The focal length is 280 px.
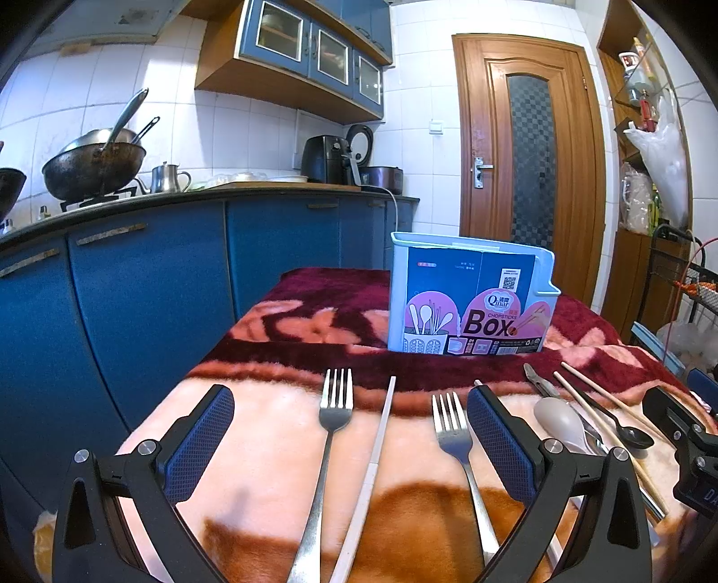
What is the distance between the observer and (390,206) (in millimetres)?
1291

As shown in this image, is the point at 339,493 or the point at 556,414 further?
the point at 556,414

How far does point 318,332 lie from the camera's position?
0.330m

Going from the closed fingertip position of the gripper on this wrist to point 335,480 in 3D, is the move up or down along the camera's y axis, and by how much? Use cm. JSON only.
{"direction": "down", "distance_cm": 6.4}

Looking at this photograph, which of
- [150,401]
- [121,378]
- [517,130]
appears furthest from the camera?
[517,130]

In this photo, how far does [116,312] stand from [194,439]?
20.54 inches

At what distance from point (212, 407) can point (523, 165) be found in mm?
1632

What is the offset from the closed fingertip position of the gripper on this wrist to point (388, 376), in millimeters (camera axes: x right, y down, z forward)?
(30, 24, 99)

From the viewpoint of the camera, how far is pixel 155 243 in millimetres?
444

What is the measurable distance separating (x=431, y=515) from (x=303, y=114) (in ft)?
5.589

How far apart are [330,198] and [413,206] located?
2.717 feet

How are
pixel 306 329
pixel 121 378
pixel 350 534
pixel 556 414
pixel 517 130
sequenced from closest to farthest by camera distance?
1. pixel 350 534
2. pixel 556 414
3. pixel 306 329
4. pixel 121 378
5. pixel 517 130

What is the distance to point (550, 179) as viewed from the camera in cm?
108.0

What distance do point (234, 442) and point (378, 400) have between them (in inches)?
4.30

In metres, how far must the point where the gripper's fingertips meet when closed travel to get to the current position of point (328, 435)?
0.062

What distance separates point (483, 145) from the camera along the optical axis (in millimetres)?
1203

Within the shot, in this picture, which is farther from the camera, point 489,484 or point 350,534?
point 489,484

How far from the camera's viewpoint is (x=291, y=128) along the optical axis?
123.9 centimetres

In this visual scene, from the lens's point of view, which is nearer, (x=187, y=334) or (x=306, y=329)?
(x=306, y=329)

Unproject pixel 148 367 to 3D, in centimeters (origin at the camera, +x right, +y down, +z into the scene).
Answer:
(-44.5, 13.1, 47.2)

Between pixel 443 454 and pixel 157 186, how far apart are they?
3.453 ft

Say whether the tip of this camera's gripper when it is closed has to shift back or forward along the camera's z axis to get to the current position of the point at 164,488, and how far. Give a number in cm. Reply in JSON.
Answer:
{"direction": "back", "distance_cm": 8.0}

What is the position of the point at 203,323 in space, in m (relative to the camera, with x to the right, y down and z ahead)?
(-0.355, 0.038, 0.588)

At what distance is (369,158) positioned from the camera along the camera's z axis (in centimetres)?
159.5

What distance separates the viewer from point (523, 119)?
103.1 cm

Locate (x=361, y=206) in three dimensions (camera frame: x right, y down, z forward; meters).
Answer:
(0.033, -0.406, 1.074)

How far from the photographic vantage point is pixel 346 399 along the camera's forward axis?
19.7cm
